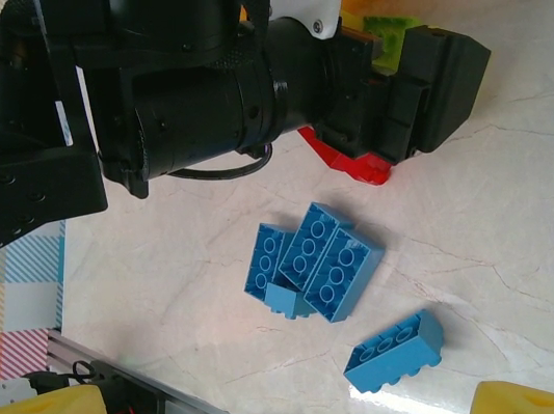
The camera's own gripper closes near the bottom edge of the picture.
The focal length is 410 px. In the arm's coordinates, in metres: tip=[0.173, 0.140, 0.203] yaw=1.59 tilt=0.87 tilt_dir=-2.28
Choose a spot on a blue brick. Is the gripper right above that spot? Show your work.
Blue brick: pixel (407, 347)
Spot straight below the gripper: (506, 326)
Offset right in the picture ≈ -0.046 m
Offset up in the picture ≈ -0.012 m
Picture right, in the arm's axes = (cos(yaw), sin(yaw)) = (cos(1.59), sin(1.59)) = (-0.019, 1.000)
Picture up, in the arm's axes = (-sin(yaw), cos(yaw)) = (-1.000, -0.019)
Move = offset right * picture right + offset up * picture up = -0.046 * (-0.019, 1.000) + (-0.012) * (-1.000, -0.019) = (0.013, -0.046) m
Goal = tip + move = (0.173, 0.140) + (0.013, -0.046) = (0.186, 0.094) m
Length of the move = sqrt(0.013^2 + (-0.046)^2) = 0.048 m
Lined up (within 0.02 m)? 0.048 >= 0.02, so no
